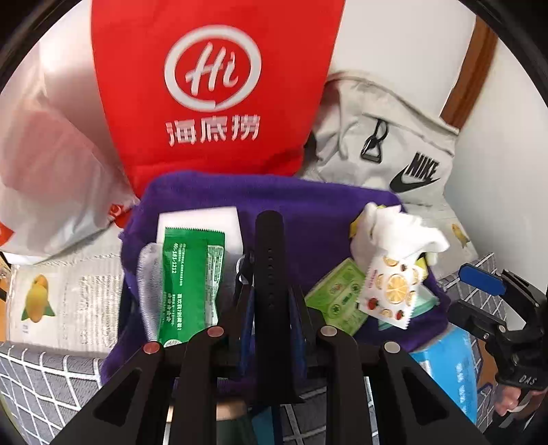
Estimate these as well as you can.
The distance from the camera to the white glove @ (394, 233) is 19 cm.
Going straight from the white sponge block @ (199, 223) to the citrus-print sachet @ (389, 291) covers 19 cm.
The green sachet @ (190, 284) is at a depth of 15 cm.
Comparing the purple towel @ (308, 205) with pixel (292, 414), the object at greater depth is the purple towel @ (308, 205).
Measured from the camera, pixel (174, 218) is 19 cm away.
